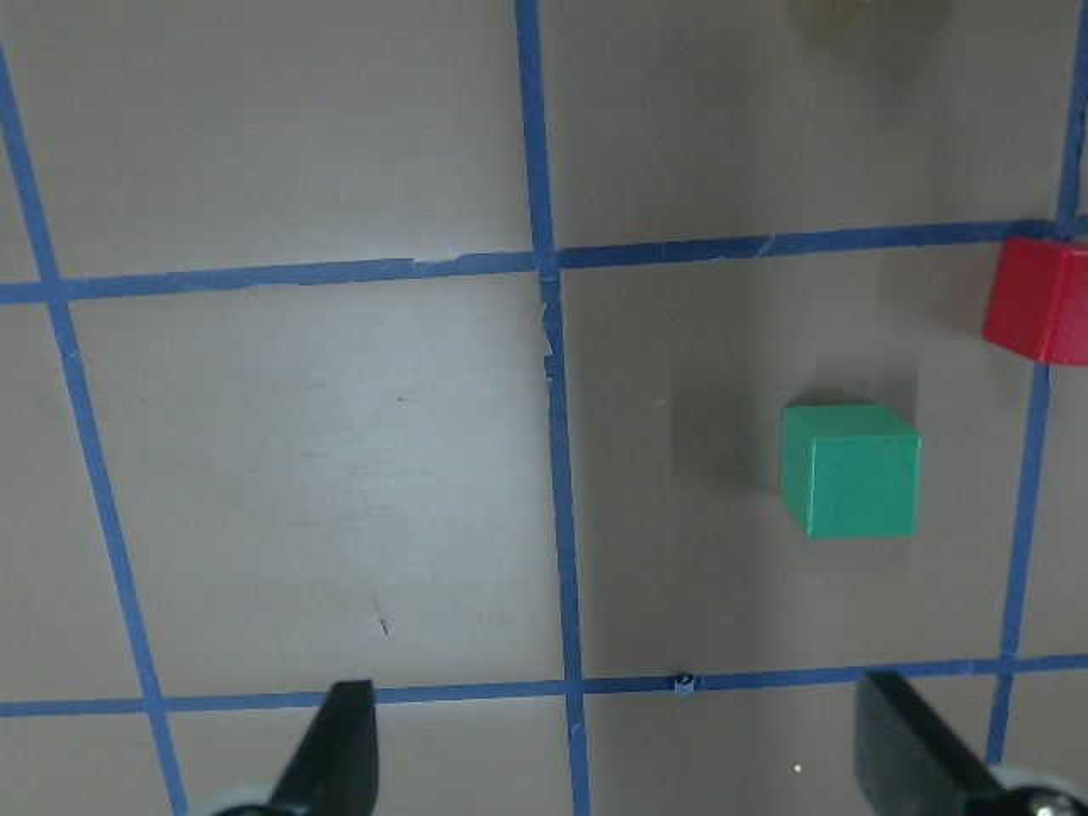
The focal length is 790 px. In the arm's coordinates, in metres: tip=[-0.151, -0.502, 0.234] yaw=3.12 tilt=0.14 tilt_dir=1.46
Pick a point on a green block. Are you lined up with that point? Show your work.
Green block: pixel (852, 458)
Going straight down, the gripper lands at: (581, 403)
Error right in the picture ≈ 0.118 m
Error up in the picture ≈ -0.015 m
Picture right, in the arm's axes = (cos(yaw), sin(yaw)) = (cos(3.12), sin(3.12)) = (-1.000, 0.022)
Picture up, in the arm's axes = (-sin(yaw), cos(yaw)) = (-0.022, -1.000)
Move = error right × picture right + error up × picture up = 0.118 × (-1.000, 0.022) + (-0.015) × (-0.022, -1.000) = (-0.118, 0.018) m
New position = tip + move = (-0.151, -0.502) + (-0.118, 0.018) = (-0.269, -0.484) m
Length of the move = √((-0.118)² + 0.018²) = 0.119 m
Lined up (within 0.02 m)? 0.119 ≥ 0.02, so no
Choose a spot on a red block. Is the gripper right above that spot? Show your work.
Red block: pixel (1037, 318)
Going straight down, the gripper lands at: (581, 403)
Error right in the picture ≈ 0.197 m
Error up in the picture ≈ 0.044 m
Picture right, in the arm's axes = (cos(yaw), sin(yaw)) = (cos(3.12), sin(3.12)) = (-1.000, 0.022)
Picture up, in the arm's axes = (-sin(yaw), cos(yaw)) = (-0.022, -1.000)
Move = error right × picture right + error up × picture up = 0.197 × (-1.000, 0.022) + 0.044 × (-0.022, -1.000) = (-0.198, -0.040) m
New position = tip + move = (-0.151, -0.502) + (-0.198, -0.040) = (-0.349, -0.542) m
Length of the move = √((-0.198)² + (-0.040)²) = 0.202 m
Lined up (within 0.02 m)? 0.202 ≥ 0.02, so no
